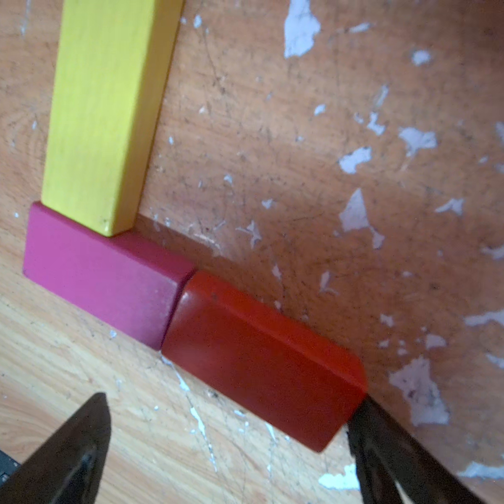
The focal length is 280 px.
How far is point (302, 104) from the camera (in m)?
0.082
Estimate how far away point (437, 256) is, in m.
0.081
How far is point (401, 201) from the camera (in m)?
0.081
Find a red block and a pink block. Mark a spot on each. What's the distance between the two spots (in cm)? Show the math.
Red block: at (297, 379), depth ≈ 8.4 cm
Pink block: at (120, 277), depth ≈ 9.4 cm
Gap across the image ≈ 6.3 cm
Depth gap = 9.4 − 8.4 = 1.0 cm
Distance = √(gap across the image² + depth gap²) = √(6.3² + 1.0²) = 6.4 cm
